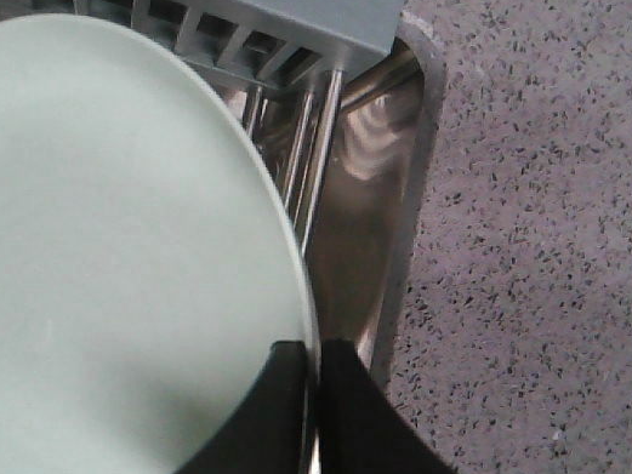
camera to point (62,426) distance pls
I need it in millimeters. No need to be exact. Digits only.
166
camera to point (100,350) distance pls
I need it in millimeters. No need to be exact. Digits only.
166
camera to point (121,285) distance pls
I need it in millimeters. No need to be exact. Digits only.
166
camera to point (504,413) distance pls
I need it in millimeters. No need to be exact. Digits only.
208
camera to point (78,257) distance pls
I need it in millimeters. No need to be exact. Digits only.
172
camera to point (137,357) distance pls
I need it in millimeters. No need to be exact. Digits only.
161
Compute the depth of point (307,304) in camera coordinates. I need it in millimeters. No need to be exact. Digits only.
124
